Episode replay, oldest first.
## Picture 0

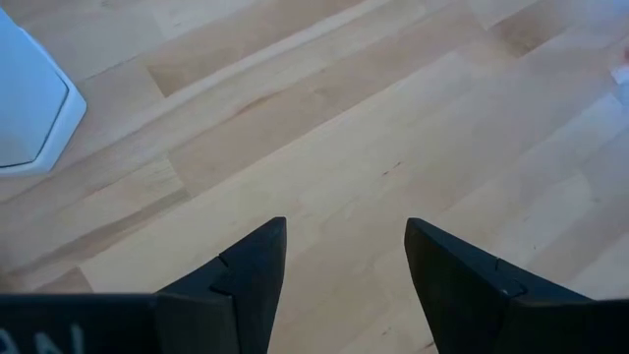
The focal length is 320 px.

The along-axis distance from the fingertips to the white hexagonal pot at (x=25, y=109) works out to 13 cm.
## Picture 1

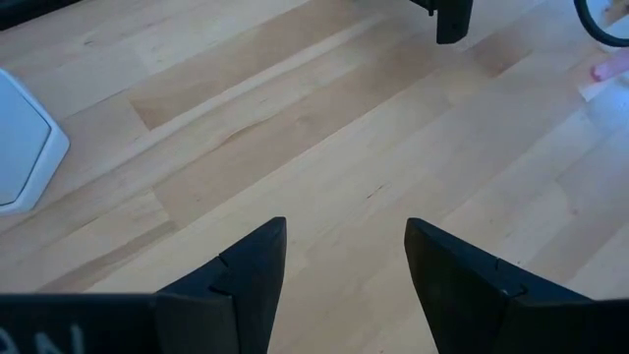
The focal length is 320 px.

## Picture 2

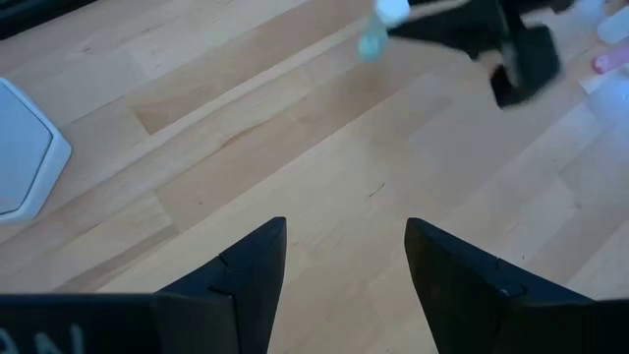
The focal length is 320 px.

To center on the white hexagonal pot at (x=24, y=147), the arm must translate left.
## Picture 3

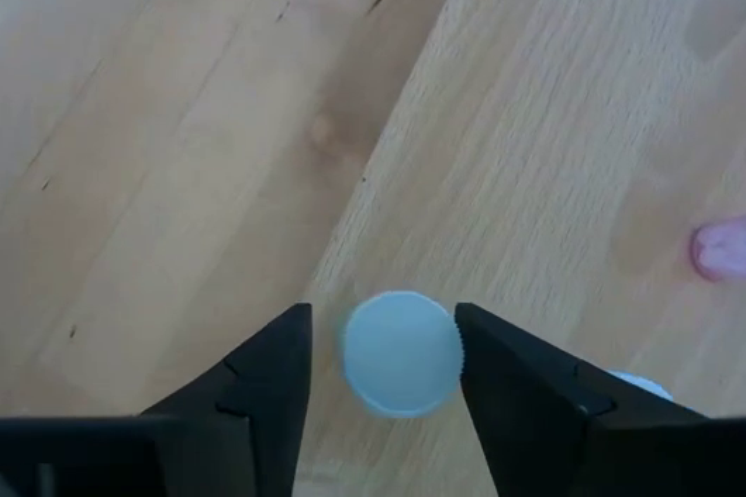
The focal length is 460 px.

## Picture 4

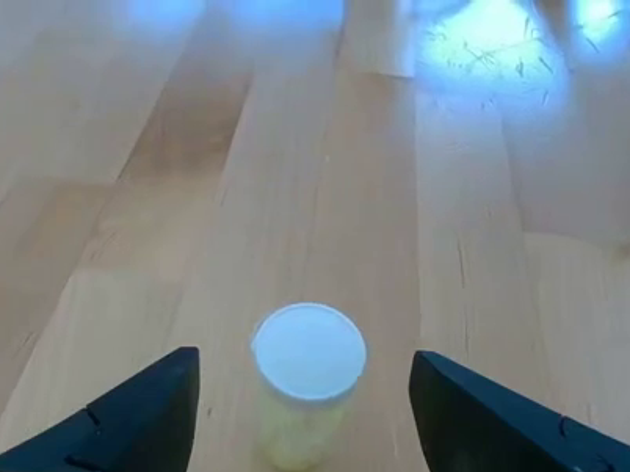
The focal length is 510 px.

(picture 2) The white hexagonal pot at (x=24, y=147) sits 25 cm from the camera.
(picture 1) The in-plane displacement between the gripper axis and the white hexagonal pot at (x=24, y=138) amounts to 24 cm left and 0 cm up.
